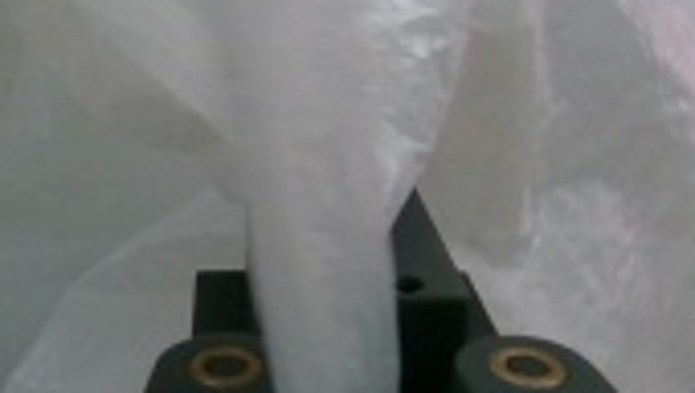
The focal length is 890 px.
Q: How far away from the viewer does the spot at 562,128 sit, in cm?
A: Estimated at 15.0 centimeters.
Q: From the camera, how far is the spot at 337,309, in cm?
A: Close to 7.8 centimeters.
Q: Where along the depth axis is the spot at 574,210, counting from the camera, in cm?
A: Approximately 15.5 centimeters.
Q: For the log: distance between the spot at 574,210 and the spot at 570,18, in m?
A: Best guess: 0.032 meters.
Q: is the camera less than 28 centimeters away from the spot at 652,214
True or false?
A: true
